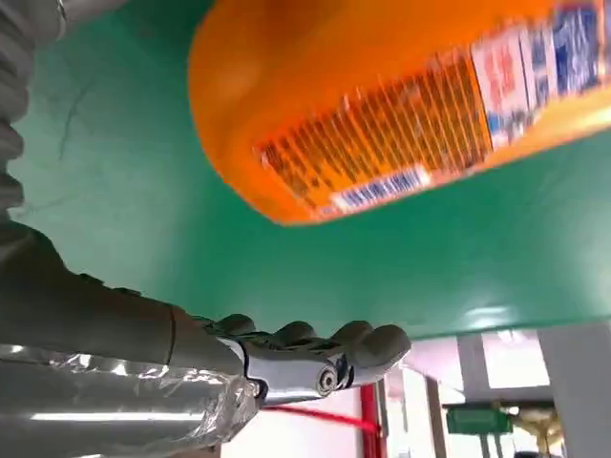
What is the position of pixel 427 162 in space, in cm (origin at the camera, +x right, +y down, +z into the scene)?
(4.0, -2.2, 13.5)

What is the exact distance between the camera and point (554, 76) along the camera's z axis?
0.110 metres

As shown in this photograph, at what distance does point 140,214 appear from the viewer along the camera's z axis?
289 mm

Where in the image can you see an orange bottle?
(430, 104)

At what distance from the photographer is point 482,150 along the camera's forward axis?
13.2 centimetres

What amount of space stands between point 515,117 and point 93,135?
0.193 metres

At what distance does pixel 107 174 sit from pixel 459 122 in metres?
0.203

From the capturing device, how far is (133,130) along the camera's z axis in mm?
208

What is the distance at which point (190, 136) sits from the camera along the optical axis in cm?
21.5

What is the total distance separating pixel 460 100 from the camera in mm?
116

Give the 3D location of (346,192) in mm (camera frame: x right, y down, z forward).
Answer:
(14, -13, 147)

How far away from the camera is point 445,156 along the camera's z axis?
5.25 inches

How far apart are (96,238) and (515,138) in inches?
11.90

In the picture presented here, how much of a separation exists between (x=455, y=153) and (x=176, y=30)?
0.113 metres

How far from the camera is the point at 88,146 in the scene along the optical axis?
21.8 centimetres

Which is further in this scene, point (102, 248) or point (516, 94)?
point (102, 248)

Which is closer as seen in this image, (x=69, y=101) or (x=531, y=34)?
(x=531, y=34)

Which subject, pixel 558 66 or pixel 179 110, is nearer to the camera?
pixel 558 66
